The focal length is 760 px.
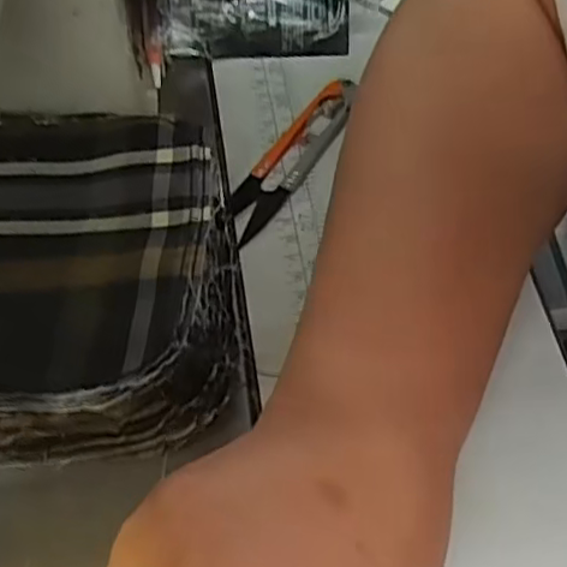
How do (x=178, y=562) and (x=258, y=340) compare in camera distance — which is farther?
(x=258, y=340)

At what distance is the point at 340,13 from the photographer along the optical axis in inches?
14.41

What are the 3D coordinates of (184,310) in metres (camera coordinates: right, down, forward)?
(-0.032, 0.009, 0.247)

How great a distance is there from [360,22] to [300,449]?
0.774 feet

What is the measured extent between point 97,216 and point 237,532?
5.43 inches

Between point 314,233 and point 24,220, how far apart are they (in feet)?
0.379

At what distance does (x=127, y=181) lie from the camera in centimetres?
28.2

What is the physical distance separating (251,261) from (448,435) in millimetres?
123

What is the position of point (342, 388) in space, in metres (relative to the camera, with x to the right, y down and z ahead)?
(0.017, 0.031, 0.220)

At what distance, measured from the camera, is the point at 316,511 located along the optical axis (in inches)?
7.78

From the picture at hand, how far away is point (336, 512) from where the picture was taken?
19.8 cm

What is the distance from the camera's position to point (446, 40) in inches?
11.21

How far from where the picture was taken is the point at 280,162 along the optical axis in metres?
0.344

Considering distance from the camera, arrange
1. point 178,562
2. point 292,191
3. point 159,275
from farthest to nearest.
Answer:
point 292,191 > point 159,275 > point 178,562

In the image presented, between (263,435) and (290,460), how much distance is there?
14mm

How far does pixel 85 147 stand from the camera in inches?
11.57

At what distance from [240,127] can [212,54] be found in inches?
1.92

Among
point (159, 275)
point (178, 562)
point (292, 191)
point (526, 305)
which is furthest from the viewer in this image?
point (292, 191)

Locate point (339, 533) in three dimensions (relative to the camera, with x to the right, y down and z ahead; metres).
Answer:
(0.014, 0.064, 0.194)

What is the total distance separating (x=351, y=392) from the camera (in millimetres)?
219

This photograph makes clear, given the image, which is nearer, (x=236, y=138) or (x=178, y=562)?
(x=178, y=562)

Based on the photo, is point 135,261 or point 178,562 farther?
point 135,261

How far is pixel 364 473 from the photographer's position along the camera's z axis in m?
0.207
